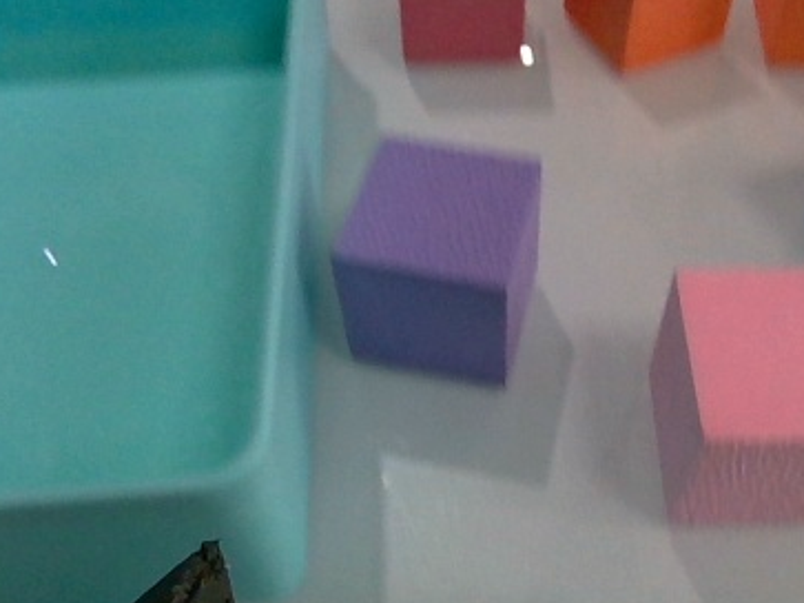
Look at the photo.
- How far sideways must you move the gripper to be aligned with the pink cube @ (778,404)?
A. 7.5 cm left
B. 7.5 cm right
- B
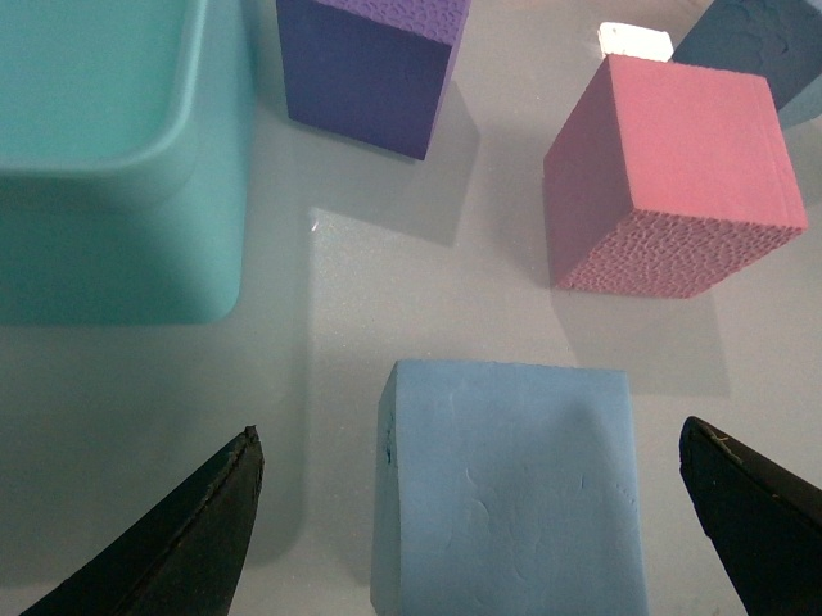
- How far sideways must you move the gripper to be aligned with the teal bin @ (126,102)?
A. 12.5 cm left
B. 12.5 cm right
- A
